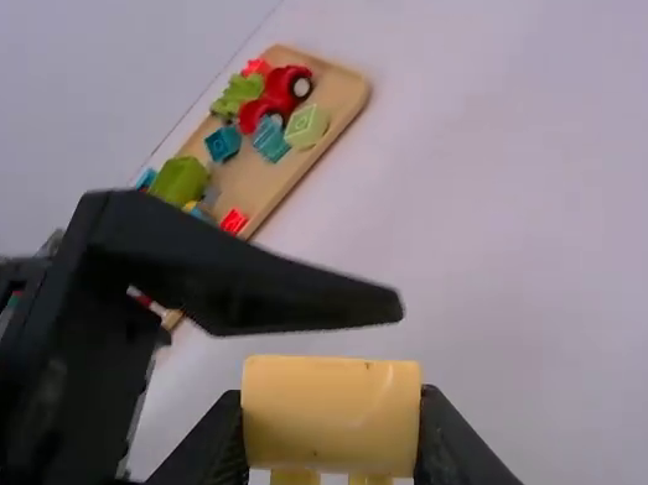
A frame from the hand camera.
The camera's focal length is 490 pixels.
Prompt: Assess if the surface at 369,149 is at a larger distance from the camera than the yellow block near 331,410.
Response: yep

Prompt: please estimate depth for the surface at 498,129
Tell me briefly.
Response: About 33.0cm.

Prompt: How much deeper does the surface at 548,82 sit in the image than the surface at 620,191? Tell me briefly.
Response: The gap is 6.8cm.

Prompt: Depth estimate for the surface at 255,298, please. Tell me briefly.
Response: Maybe 14.5cm.

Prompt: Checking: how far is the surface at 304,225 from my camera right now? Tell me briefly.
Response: It's roughly 41.7cm from the lens.

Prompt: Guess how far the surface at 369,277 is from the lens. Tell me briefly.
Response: I'd estimate 33.9cm.

